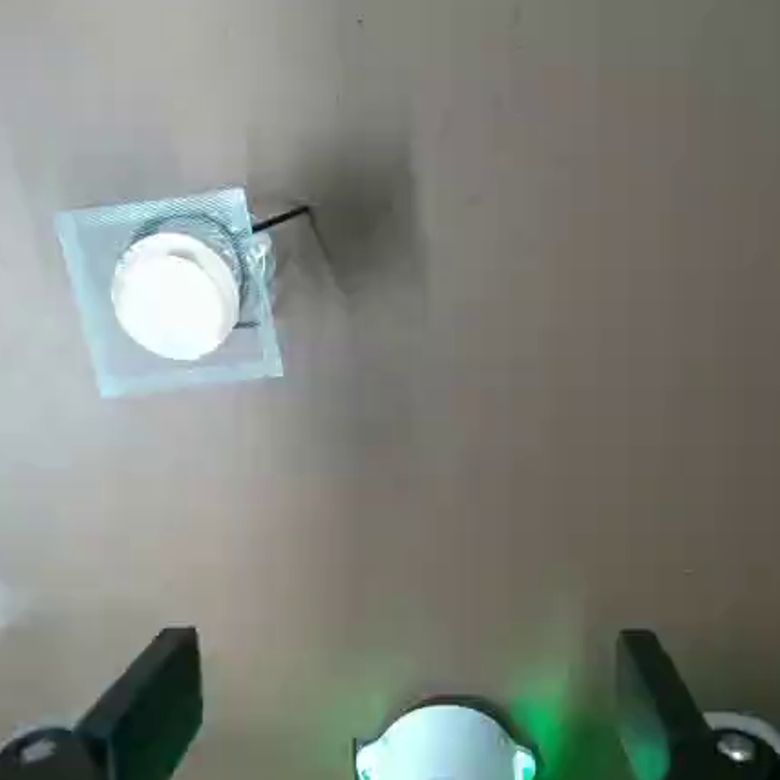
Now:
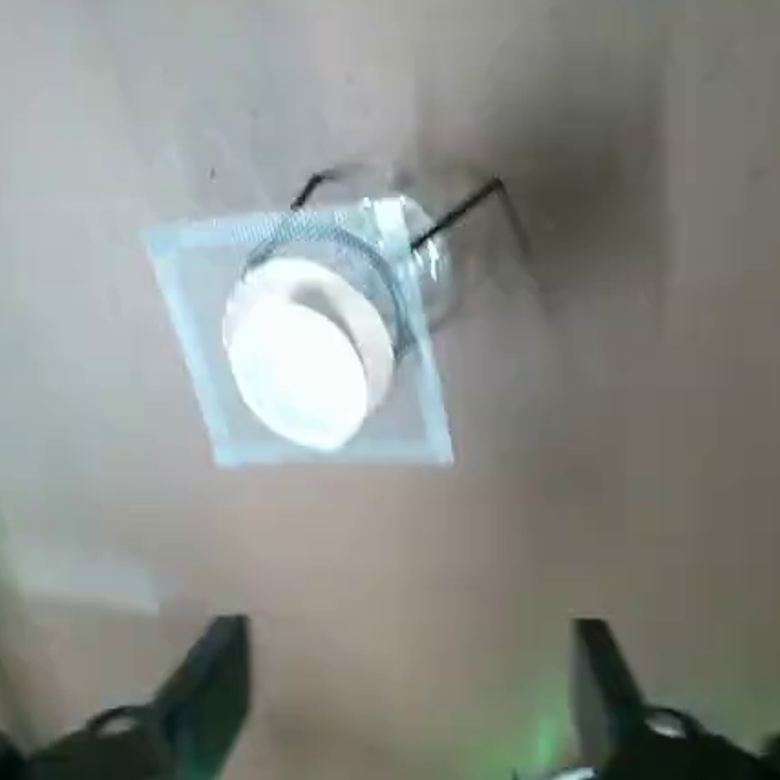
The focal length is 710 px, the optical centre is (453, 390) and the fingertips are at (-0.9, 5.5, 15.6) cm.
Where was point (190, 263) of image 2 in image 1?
[89, 238]
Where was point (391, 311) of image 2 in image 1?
[239, 265]
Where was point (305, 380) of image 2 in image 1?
[178, 310]
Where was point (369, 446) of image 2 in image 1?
[222, 366]
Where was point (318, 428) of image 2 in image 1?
[186, 349]
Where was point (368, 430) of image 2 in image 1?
[221, 353]
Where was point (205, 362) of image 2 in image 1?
[96, 313]
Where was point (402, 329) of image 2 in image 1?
[246, 277]
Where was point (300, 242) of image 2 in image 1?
[174, 222]
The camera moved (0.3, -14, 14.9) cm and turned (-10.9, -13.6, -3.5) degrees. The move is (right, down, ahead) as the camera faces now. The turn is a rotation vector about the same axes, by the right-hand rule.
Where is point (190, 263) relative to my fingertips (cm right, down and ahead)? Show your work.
Match in image 1: (89, 238)
Lens distortion: small
With the camera's turn undone = (89, 238) rotated by (10.9, 13.6, 3.5) degrees = (281, 92)
Parallax in y = 92 - 263 = -171 px
Pixels from centre = 92 - 390 = -298 px
Depth = (focal length · move down - pixels from centre · move ahead) / parallax = (710 · (-14) - (-298) · 14.9) / (-171) = (-9940 - (-4440.2)) / (-171) = -5499.8 / (-171) = 32.2 cm
Right of the camera = (x - centre x) · depth / focal length = (190 - 453) · 32.2 / 710 = -11.9 cm
Down from the camera = (y - centre y) · depth / focal length = (263 - 390) · 32.2 / 710 = -5.8 cm
Offset = (right, down, depth) - fingertips = (-11.9, -5.8, 32.2) - (-0.9, 5.5, 15.6) = (-11.0, -11.3, 16.6) cm
Between the fingers? no
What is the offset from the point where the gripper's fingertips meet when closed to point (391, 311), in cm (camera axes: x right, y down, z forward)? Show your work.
Match in image 1: (239, 265)
Lens distortion: small
With the camera's turn undone = (239, 265) rotated by (10.9, 13.6, 3.5) degrees = (420, 119)
Parallax in y = 119 - 311 = -192 px
Pixels from centre = 119 - 390 = -271 px
Depth = (focal length · move down - pixels from centre · move ahead) / parallax = (710 · (-14) - (-271) · 14.9) / (-192) = (-9940 - (-4037.9)) / (-192) = -5902.1 / (-192) = 30.7 cm
Right of the camera = (x - centre x) · depth / focal length = (391 - 453) · 30.7 / 710 = -2.7 cm
Down from the camera = (y - centre y) · depth / focal length = (311 - 390) · 30.7 / 710 = -3.4 cm
Offset = (right, down, depth) - fingertips = (-2.7, -3.4, 30.7) - (-0.9, 5.5, 15.6) = (-1.8, -8.9, 15.1) cm
Between the fingers? no
